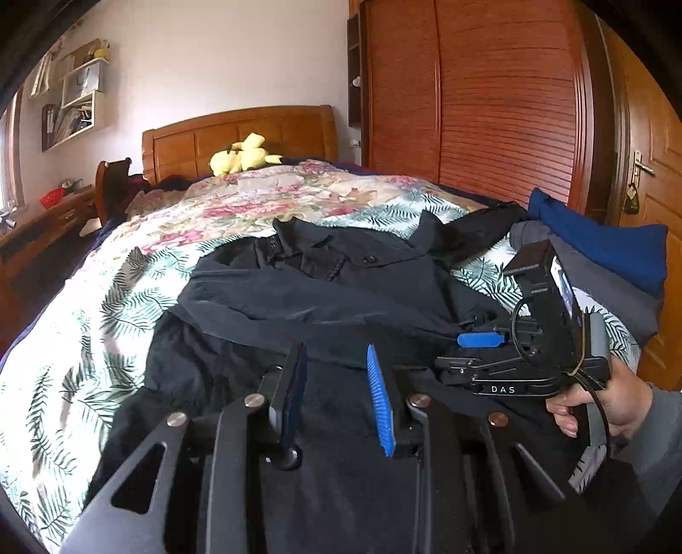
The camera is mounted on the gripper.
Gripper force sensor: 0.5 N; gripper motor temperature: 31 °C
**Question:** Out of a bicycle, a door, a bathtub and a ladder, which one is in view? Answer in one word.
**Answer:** Door

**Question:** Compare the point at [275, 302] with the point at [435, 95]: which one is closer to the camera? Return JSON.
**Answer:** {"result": "point at [275, 302]"}

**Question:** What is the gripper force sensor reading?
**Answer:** It reads 0.5 N.

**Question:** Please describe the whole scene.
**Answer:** This is a bedroom seen from just behind a gripper with two dark jaws, with a black garment spread out on a bed with leaf-patterned and floral bedding. A hand on the right holds another device, near folded blue and grey fabric. Behind the bed are a wooden headboard, a yellow plush toy, a wall shelf and a large reddish-brown wardrobe.

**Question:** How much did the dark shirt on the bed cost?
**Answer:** The photo can't show what the shirt cost, so I can't tell.

